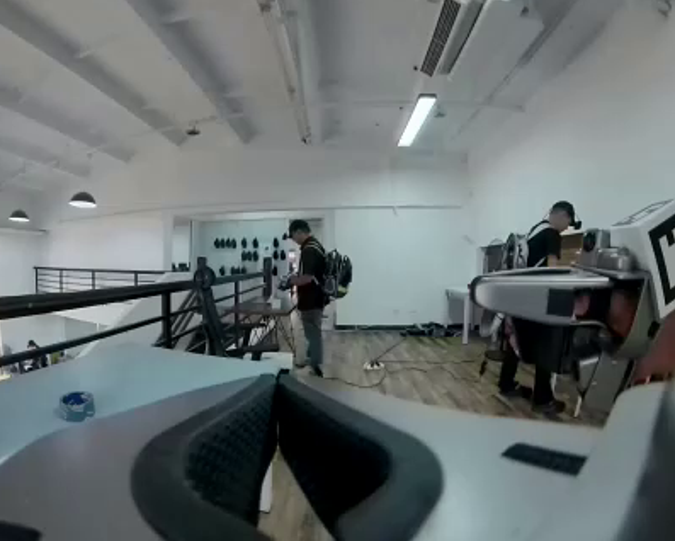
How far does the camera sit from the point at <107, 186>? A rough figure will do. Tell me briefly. The depth is 4.1 meters.
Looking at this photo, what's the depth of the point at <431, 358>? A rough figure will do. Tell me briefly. Its depth is about 3.2 meters.
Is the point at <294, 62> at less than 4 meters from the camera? yes
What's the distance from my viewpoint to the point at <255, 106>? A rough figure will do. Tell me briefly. It's roughly 3.4 meters from the lens.
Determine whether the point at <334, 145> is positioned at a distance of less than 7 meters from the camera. yes
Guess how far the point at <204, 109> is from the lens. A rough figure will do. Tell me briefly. The camera is 3.3 meters from the point at <204, 109>.
